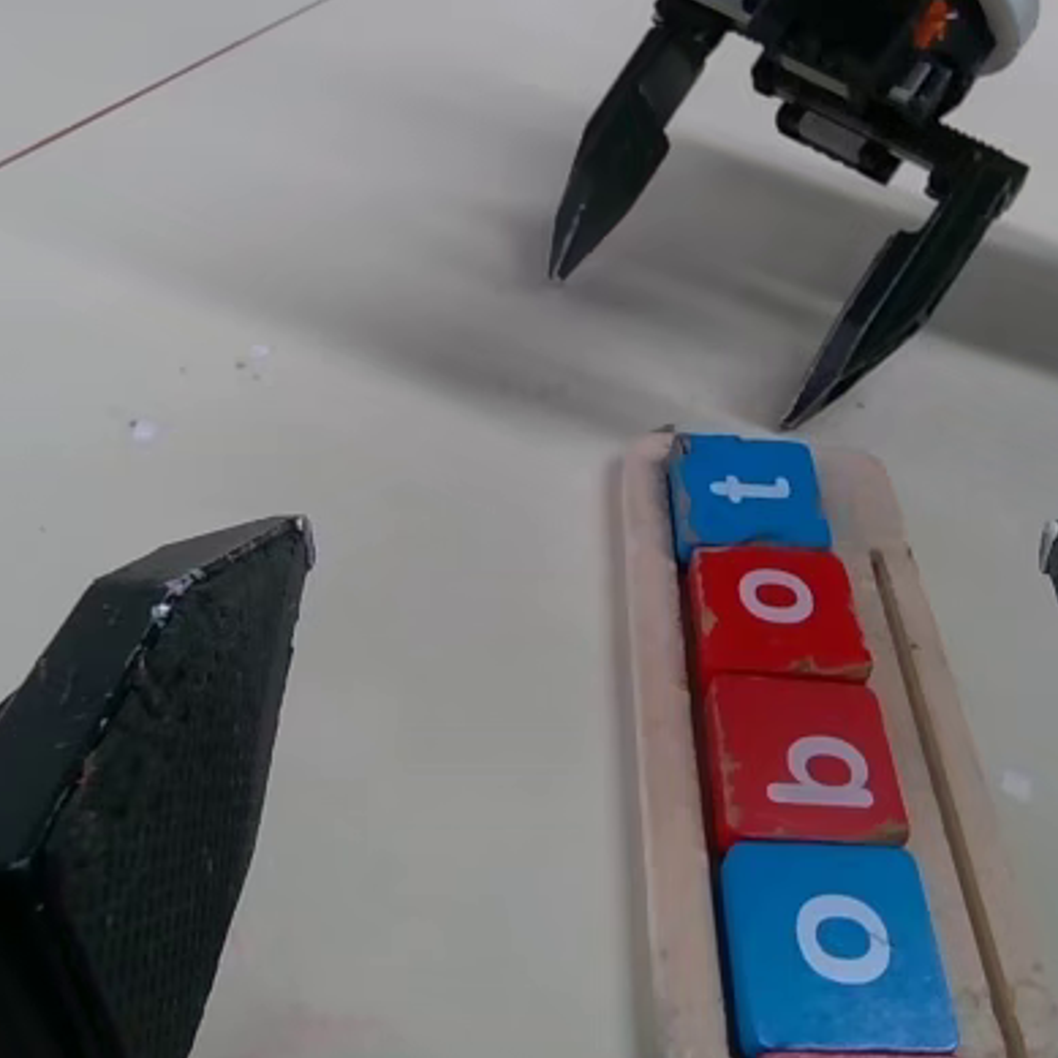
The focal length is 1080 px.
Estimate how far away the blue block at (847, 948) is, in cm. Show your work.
Actual span: about 3.1 cm
Edges: (726, 952), (933, 946)
Apparent span = sqrt((933 - 726)^2 + (952 - 946)^2) = 207 px
Distance = focal length * actual span / apparent span = 1080 * 3.1 / 207 = 16.2 cm
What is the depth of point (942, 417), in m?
0.266
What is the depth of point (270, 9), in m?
0.363
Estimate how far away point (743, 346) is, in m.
0.275
